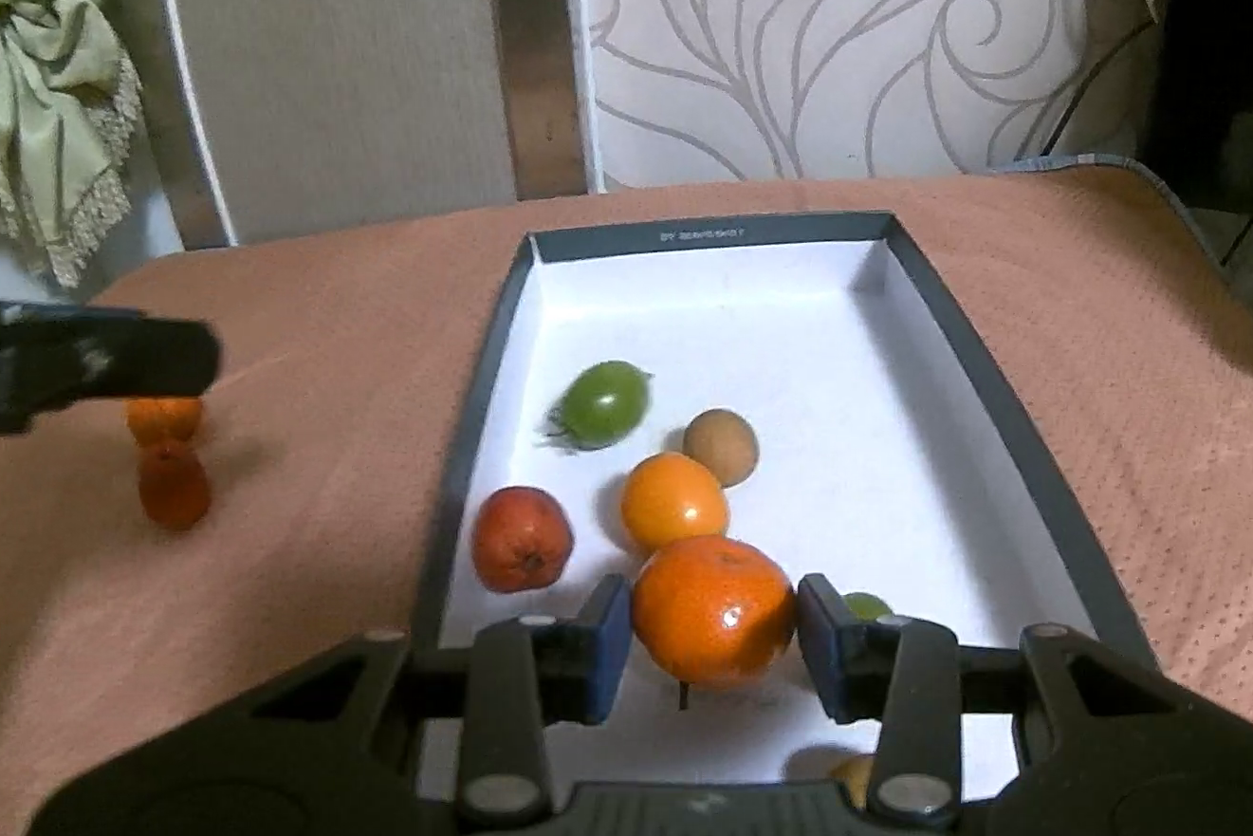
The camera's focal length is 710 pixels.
width of the red fruit at (522,535)? 1.2 inches
Work out how far the red fruit at (522,535) is from the camera's viewpoint. 7.6 inches
What depth would a depth sensor at the camera report for the small orange fruit at (711,607)? 5.2 inches
